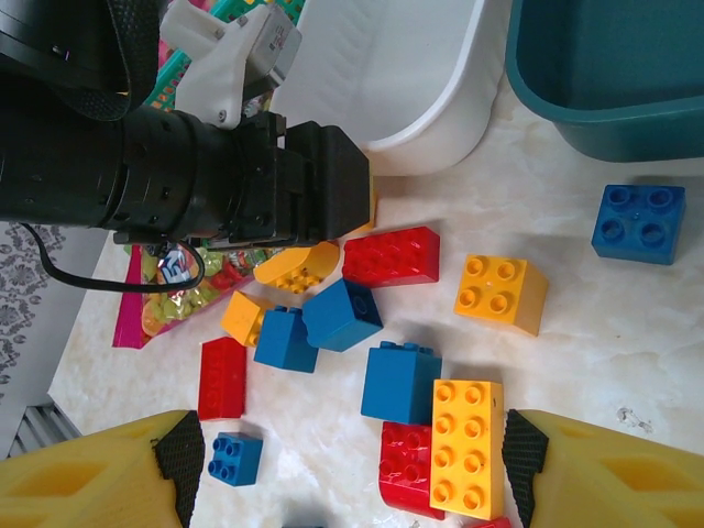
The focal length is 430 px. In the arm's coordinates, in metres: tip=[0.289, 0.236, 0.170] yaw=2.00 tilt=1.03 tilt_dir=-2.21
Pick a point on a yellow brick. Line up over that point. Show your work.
Yellow brick: pixel (468, 446)
Spot straight below the gripper: (556, 440)
Error right in the image ≈ -0.037 m
Error up in the image ≈ -0.002 m
Image right, in the arm's axes = (cos(yaw), sin(yaw)) = (cos(2.00), sin(2.00)) = (-0.416, 0.909)
Image up, in the arm's axes = (-sin(yaw), cos(yaw)) = (-0.909, -0.416)
Move = error right × image right + error up × image up = -0.037 × (-0.416, 0.909) + (-0.002) × (-0.909, -0.416) = (0.017, -0.033) m
Goal = tip + move = (0.289, 0.236) + (0.017, -0.033) = (0.306, 0.203) m
Length of the move = √(0.017² + (-0.033)²) = 0.037 m
Lined up already (within 0.02 m)? 0.037 ≥ 0.02, so no
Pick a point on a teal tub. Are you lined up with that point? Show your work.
Teal tub: pixel (616, 66)
Spot straight below the gripper: (556, 440)
Error right in the image ≈ 0.068 m
Error up in the image ≈ 0.192 m
Image right, in the arm's axes = (cos(yaw), sin(yaw)) = (cos(2.00), sin(2.00)) = (-0.416, 0.909)
Image up, in the arm's axes = (-sin(yaw), cos(yaw)) = (-0.909, -0.416)
Move = error right × image right + error up × image up = 0.068 × (-0.416, 0.909) + 0.192 × (-0.909, -0.416) = (-0.203, -0.018) m
Goal = tip + move = (0.289, 0.236) + (-0.203, -0.018) = (0.086, 0.218) m
Length of the move = √((-0.203)² + (-0.018)²) = 0.204 m
Lined up (within 0.02 m)? 0.204 ≥ 0.02, so no
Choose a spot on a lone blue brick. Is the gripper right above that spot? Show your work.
Lone blue brick: pixel (638, 220)
Spot straight below the gripper: (556, 440)
Error right in the image ≈ 0.058 m
Error up in the image ≈ 0.092 m
Image right, in the arm's axes = (cos(yaw), sin(yaw)) = (cos(2.00), sin(2.00)) = (-0.416, 0.909)
Image up, in the arm's axes = (-sin(yaw), cos(yaw)) = (-0.909, -0.416)
Move = error right × image right + error up × image up = 0.058 × (-0.416, 0.909) + 0.092 × (-0.909, -0.416) = (-0.108, 0.014) m
Goal = tip + move = (0.289, 0.236) + (-0.108, 0.014) = (0.181, 0.250) m
Length of the move = √((-0.108)² + 0.014²) = 0.109 m
Lined up (within 0.02 m)? 0.109 ≥ 0.02, so no
